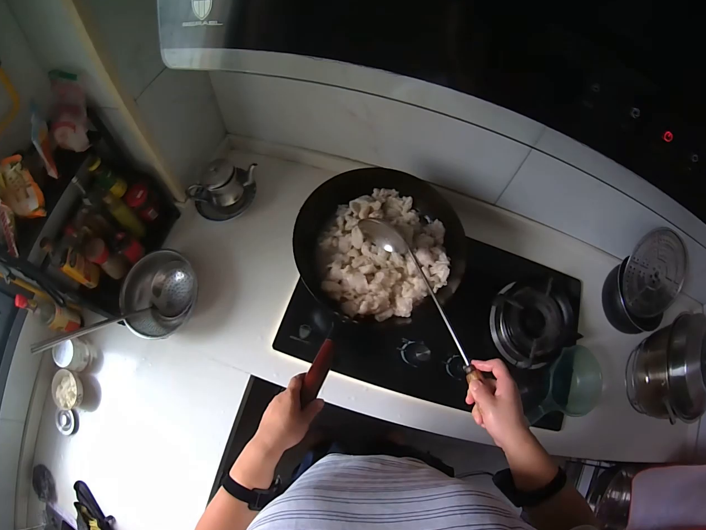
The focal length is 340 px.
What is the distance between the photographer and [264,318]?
2.569ft

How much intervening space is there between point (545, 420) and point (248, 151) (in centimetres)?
108.7

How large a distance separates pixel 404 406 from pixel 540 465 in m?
0.404

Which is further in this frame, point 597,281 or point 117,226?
point 597,281

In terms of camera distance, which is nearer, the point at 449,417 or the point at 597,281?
the point at 449,417

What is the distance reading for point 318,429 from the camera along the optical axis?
1218mm

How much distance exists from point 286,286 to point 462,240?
1.433ft

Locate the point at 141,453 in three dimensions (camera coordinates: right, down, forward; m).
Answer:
(-0.508, 0.452, 0.615)

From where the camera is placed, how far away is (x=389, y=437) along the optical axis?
119.2 cm

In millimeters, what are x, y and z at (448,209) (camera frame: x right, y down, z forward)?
(198, -115, 689)

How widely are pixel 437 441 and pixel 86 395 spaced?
121.3 cm

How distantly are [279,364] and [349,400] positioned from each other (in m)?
0.175

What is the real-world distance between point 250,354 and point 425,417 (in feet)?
1.390

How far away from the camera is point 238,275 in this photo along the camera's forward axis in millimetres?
834

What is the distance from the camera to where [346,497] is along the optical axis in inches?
11.30

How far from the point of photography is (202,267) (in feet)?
2.709

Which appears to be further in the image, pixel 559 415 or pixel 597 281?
pixel 597 281

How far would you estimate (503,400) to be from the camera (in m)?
0.403

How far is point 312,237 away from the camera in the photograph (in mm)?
692

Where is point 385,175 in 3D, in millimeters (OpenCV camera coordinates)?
(73, -200, 751)

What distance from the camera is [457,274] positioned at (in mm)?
643
